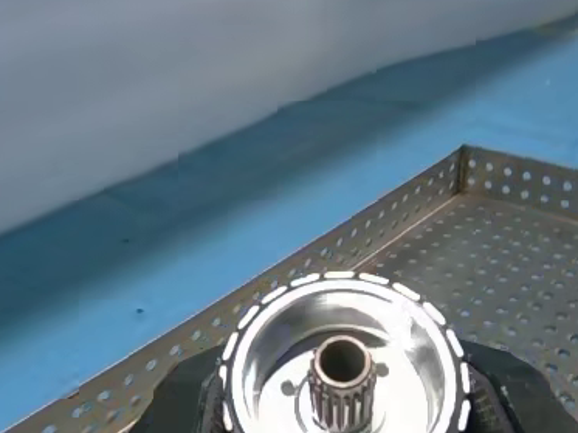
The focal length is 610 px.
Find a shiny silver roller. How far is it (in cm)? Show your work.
Pixel: (343, 398)
Edges: (227, 401), (468, 401)
Apparent size = 468 - 227 = 241 px
Physical size ~ 3.3 cm
Distance from the camera = focal length * physical size / apparent size = 610 * 3.3 / 241 = 8.4 cm
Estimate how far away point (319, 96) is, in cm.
71.9
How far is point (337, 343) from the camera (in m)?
0.085
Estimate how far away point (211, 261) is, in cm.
45.3
